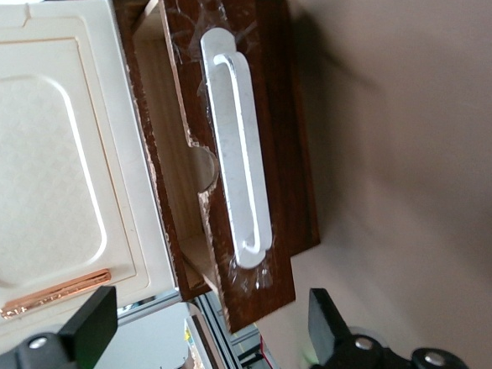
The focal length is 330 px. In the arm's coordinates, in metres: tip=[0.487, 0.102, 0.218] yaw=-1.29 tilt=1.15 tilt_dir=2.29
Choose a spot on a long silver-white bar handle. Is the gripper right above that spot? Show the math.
Long silver-white bar handle: pixel (237, 150)
Going straight down, the gripper lands at: (482, 166)
Offset right in the image ≈ -0.113 m
Offset up in the image ≈ -0.002 m
Image right, in the arm's axes = (cos(yaw), sin(yaw)) = (cos(-1.29), sin(-1.29)) = (0.277, -0.961)
Image up, in the arm's axes = (-sin(yaw), cos(yaw)) = (0.961, 0.277)
Move = offset right × image right + offset up × image up = -0.113 × (0.277, -0.961) + (-0.002) × (0.961, 0.277) = (-0.033, 0.108) m
Target = tip + move = (0.487, 0.102) + (-0.033, 0.108) = (0.454, 0.210) m
Distance to move = √((-0.033)² + 0.108²) = 0.113 m
Lined up (within 0.02 m)? 0.113 ≥ 0.02, so no
